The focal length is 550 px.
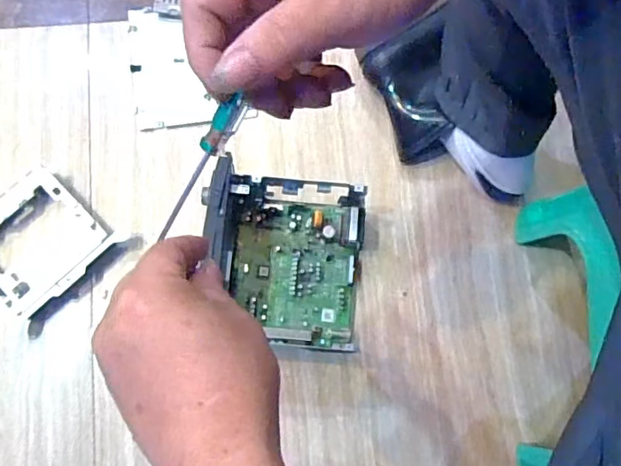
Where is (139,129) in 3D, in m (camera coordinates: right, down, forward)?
(-0.227, -0.137, 0.725)

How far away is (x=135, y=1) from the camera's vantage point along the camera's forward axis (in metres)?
0.762

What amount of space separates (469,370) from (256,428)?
0.506m

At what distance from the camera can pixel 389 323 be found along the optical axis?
26.60 inches

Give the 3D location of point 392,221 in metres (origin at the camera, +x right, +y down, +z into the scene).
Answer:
(0.106, -0.014, 0.701)

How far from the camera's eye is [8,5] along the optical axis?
0.764 metres

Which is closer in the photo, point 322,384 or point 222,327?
point 222,327

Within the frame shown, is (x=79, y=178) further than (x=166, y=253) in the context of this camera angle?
Yes

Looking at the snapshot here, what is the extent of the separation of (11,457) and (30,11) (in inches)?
23.20

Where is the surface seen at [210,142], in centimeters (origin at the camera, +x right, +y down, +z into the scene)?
(-4.8, -4.3, 26.1)

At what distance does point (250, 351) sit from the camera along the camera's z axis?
0.243m

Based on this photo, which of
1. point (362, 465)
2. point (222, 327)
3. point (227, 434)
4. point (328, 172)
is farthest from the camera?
point (328, 172)

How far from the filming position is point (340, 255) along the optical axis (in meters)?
0.680

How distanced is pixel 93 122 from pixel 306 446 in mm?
496

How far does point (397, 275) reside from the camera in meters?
0.690

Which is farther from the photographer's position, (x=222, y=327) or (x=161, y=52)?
(x=161, y=52)

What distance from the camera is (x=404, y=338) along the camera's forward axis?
67.4 centimetres

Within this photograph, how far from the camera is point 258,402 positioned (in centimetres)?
22.8

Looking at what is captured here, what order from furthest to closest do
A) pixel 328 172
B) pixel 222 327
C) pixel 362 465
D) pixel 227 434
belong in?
pixel 328 172 > pixel 362 465 > pixel 222 327 > pixel 227 434

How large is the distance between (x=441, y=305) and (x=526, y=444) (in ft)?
0.603

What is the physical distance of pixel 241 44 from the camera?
0.733ft

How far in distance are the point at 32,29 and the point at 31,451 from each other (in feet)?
1.820

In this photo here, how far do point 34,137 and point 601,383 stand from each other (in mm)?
694
